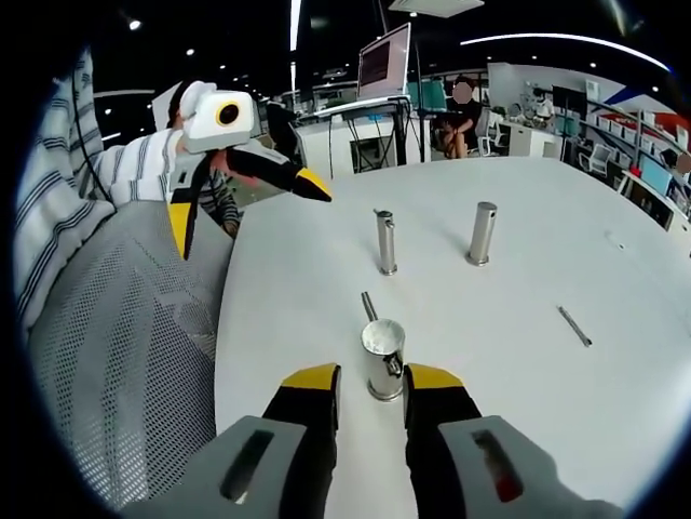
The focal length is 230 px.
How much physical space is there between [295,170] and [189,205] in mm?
120

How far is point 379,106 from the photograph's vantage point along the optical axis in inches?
18.79

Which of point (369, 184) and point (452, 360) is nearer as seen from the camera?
point (452, 360)

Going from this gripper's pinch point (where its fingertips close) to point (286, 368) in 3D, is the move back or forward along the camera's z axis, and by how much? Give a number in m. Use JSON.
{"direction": "forward", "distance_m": 0.029}

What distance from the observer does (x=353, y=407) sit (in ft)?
0.419

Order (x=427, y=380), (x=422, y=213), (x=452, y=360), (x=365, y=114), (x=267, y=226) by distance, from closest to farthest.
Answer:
1. (x=427, y=380)
2. (x=452, y=360)
3. (x=422, y=213)
4. (x=267, y=226)
5. (x=365, y=114)

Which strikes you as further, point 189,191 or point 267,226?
point 267,226

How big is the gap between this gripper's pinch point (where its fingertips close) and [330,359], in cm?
4.3

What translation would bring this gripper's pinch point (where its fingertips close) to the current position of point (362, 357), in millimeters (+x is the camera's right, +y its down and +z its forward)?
(-3, 6, 32)

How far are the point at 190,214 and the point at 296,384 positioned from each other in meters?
0.161

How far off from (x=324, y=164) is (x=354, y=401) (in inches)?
78.81

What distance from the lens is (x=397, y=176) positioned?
1.481ft

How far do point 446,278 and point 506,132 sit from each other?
3.615m

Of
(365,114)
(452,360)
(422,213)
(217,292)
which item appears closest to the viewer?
(452,360)

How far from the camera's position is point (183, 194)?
14.6 cm

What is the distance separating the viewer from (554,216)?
281 millimetres

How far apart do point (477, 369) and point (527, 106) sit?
19.189 feet

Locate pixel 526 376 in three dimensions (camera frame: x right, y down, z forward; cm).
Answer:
(12.0, 8.1, 11.9)

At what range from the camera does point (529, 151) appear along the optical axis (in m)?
2.231

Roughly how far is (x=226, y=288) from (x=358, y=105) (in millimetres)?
484

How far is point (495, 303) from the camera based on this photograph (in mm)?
177

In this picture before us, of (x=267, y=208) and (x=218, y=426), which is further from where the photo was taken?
(x=267, y=208)

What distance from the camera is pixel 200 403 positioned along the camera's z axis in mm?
140

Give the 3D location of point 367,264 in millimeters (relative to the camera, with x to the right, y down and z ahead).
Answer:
(7, 0, 240)

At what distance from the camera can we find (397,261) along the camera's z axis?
9.36 inches

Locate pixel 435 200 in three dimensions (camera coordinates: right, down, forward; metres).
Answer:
(0.121, -0.103, 0.346)

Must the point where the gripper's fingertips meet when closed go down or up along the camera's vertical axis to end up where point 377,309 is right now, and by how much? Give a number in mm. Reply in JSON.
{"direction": "up", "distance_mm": 24}
